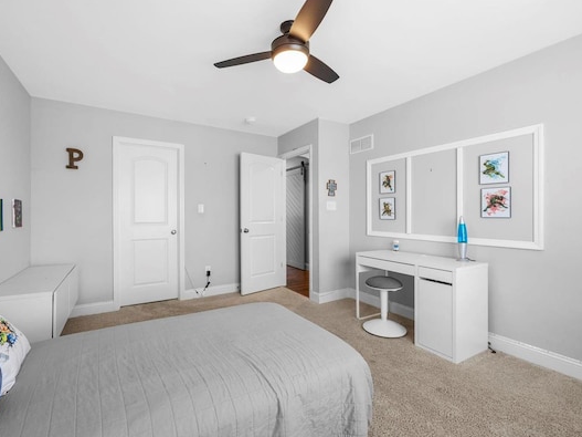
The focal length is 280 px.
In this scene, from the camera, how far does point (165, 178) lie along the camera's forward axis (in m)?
3.69

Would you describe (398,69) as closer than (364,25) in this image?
No

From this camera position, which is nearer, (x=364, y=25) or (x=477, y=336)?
(x=364, y=25)

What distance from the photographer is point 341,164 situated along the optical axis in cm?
400

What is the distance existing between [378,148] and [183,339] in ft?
10.3

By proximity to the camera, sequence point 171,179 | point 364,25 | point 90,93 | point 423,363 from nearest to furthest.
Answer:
point 364,25 < point 423,363 < point 90,93 < point 171,179

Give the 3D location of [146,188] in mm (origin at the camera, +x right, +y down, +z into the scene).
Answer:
(-1910, -393, 3574)

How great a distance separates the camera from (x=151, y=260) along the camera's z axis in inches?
143

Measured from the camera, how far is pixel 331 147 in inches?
154

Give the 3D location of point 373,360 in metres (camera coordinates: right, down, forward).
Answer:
(0.67, 1.16, 2.38)

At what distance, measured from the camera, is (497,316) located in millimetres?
2617

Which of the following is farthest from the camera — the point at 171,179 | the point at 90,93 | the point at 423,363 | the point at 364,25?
the point at 171,179

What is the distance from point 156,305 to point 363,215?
2960mm

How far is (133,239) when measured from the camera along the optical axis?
3499 mm

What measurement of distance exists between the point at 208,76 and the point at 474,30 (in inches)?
84.7

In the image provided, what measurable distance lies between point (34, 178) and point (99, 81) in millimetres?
1355

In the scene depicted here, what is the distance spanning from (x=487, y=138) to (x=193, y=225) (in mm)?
3484

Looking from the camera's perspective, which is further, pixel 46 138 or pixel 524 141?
pixel 46 138

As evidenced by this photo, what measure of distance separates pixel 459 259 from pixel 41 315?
3454 mm

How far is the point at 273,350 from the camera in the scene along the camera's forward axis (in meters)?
1.37

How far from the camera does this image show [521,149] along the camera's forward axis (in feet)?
7.99

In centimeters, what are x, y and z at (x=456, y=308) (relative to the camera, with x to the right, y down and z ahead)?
(132, 72, 236)

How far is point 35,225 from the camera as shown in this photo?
2.95 m
